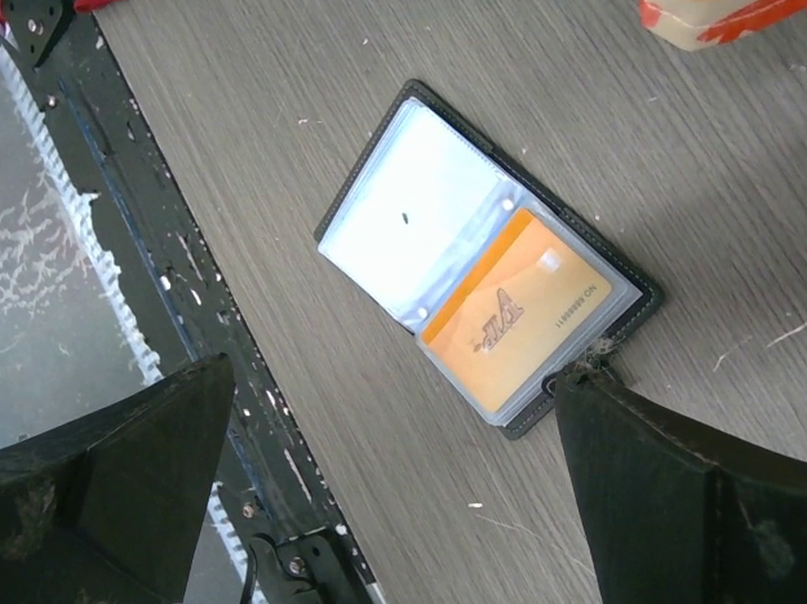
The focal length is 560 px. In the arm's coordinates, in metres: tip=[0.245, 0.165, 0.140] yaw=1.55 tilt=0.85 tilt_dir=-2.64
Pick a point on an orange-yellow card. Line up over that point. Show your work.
Orange-yellow card: at (528, 292)
Where the gripper would land: (527, 307)
Error right in the picture ≈ 0.000 m
Error up in the picture ≈ 0.006 m
Picture right, in the arm's axes = (cos(yaw), sin(yaw)) = (cos(1.55), sin(1.55)) = (0.021, 1.000)
Picture up, in the arm's axes = (-sin(yaw), cos(yaw)) = (-1.000, 0.021)
Move = error right · picture right + error up · picture up = 0.000 · (0.021, 1.000) + 0.006 · (-1.000, 0.021) = (-0.006, 0.000) m
Goal = tip + move = (0.245, 0.165) + (-0.006, 0.000) = (0.239, 0.165) m
Length of the move = √((-0.006)² + 0.000²) = 0.006 m
Already lined up (within 0.02 m)? 0.006 < 0.02, so yes
